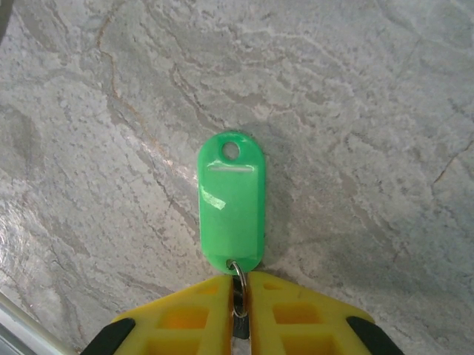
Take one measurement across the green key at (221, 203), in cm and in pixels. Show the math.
Physical span: about 2.2 cm
Edges: (198, 203), (264, 203)
Apparent span = 264 - 198 = 66 px
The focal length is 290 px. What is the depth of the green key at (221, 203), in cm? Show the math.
Distance = focal length * physical span / apparent span = 290 * 2.2 / 66 = 9.7 cm
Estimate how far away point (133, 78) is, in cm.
9.6
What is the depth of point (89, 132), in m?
0.10
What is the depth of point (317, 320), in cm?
6.8
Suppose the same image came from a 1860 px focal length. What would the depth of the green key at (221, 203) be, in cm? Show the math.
Distance = focal length * physical span / apparent span = 1860 * 2.2 / 66 = 62.0 cm
